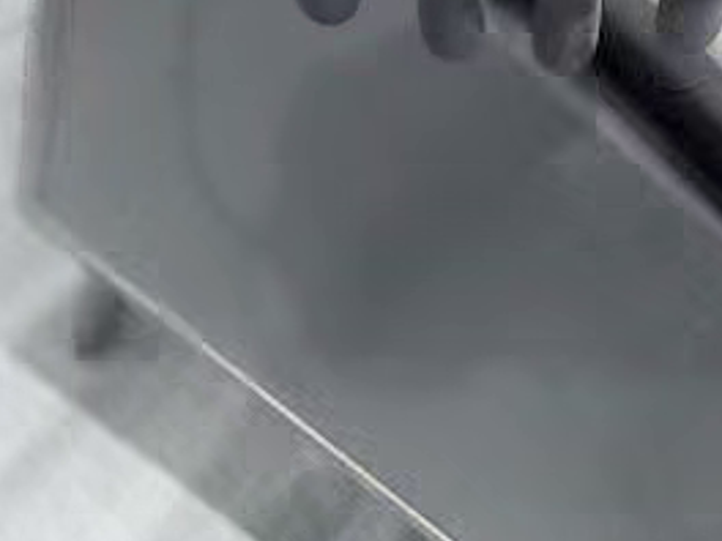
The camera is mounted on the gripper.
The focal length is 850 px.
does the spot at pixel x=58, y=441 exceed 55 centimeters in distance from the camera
yes
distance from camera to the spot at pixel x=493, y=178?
33.5 centimeters
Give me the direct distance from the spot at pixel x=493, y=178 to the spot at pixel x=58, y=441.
49.5 centimeters
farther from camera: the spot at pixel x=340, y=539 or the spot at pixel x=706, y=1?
the spot at pixel x=340, y=539
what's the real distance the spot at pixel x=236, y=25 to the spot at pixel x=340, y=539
51.9 centimeters
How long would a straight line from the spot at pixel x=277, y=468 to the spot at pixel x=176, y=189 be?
35.6 centimeters
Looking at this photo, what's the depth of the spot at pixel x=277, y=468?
76.7 centimeters
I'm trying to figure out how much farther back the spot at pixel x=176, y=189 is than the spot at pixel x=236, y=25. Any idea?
11.9 centimeters
